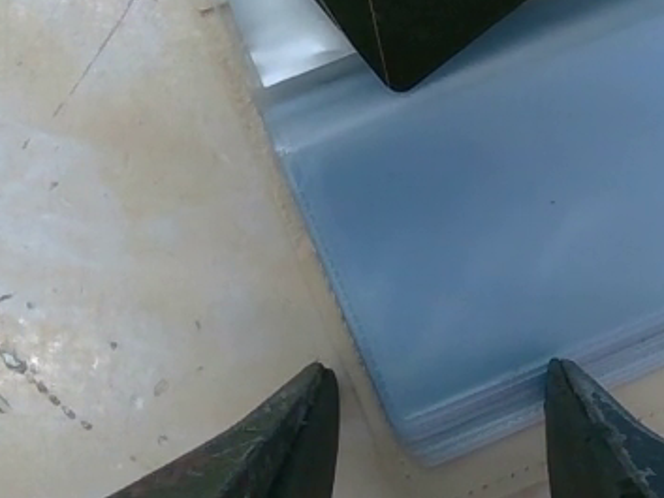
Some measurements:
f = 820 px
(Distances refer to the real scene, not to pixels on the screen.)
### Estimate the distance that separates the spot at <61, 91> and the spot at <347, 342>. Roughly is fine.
6 cm

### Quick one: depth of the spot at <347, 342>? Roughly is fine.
15 cm

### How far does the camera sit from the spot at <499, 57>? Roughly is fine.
13 cm

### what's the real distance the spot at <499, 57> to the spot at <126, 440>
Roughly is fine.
9 cm

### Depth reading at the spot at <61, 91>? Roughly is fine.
14 cm

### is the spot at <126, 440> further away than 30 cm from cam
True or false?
false

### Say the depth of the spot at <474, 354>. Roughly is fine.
14 cm

